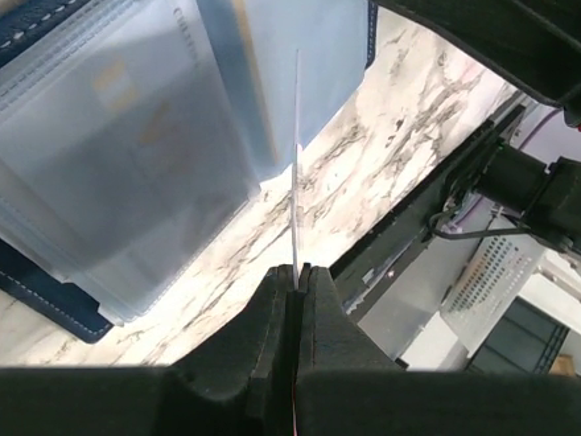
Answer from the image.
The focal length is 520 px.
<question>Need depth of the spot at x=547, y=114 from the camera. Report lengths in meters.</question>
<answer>About 0.76 meters.</answer>
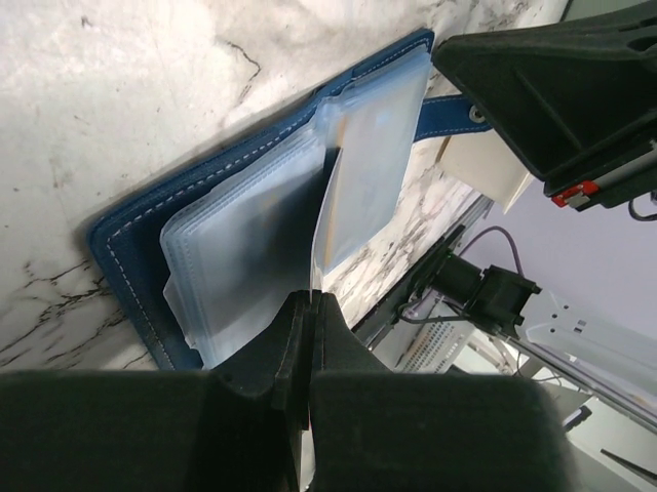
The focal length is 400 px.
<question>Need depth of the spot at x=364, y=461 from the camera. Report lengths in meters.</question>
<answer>About 0.03 meters.</answer>
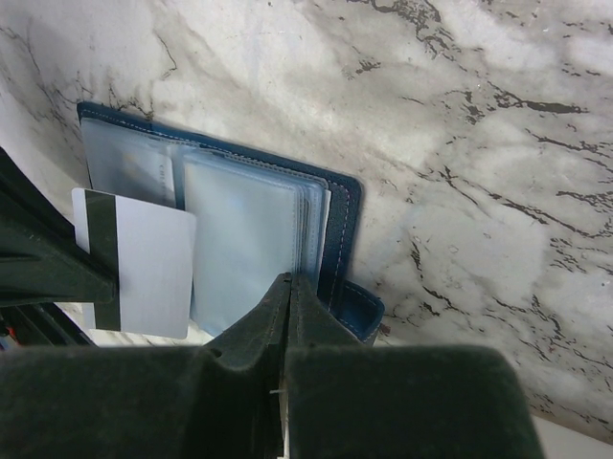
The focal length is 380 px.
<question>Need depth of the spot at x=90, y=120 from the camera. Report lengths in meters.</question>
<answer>About 0.18 meters.</answer>
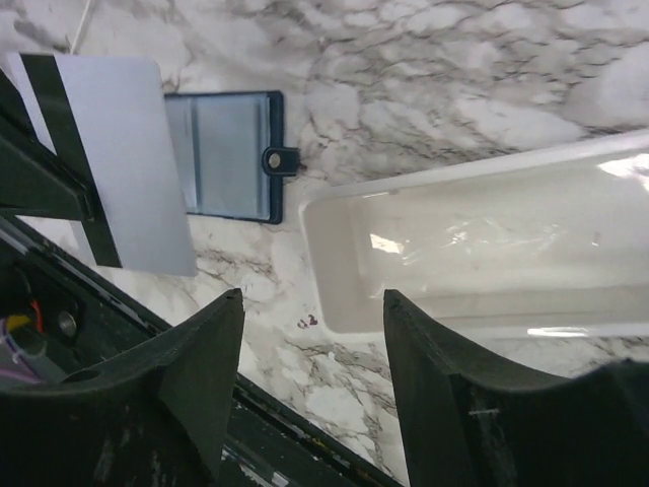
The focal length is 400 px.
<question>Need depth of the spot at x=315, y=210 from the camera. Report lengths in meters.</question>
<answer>About 0.26 meters.</answer>
